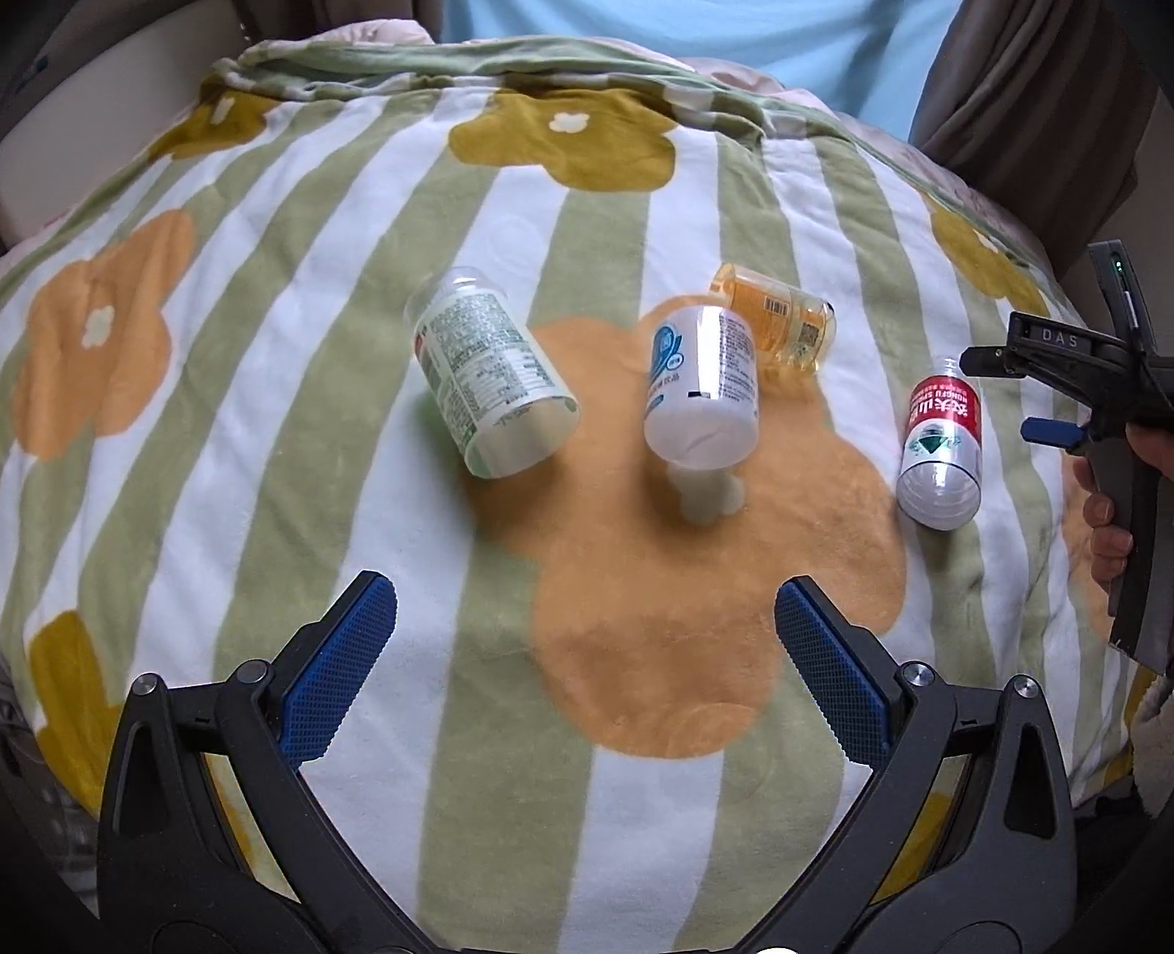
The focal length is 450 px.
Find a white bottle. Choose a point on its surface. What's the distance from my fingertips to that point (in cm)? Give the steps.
Where the fingertips would meet: pixel (586, 567), depth ≈ 13.1 cm
White bottle: pixel (703, 379), depth ≈ 21.2 cm
Ahead = object depth - fingertip depth = 21.2 - 13.1 = 8.1 cm
Right of the fingertips ≈ 5.6 cm
Down from the fingertips ≈ -6.9 cm
Total distance = √(ahead² + right² + down²) = √(8.1² + 5.6² + (-6.9)²) = 12.0 cm
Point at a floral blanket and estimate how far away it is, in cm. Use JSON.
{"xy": [585, 750], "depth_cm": 18.0}
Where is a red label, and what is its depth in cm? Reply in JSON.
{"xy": [939, 398], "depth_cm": 23.8}
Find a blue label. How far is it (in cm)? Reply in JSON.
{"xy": [666, 346], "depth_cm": 23.7}
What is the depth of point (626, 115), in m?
0.400
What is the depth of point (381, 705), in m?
0.175
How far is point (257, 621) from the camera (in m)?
0.182
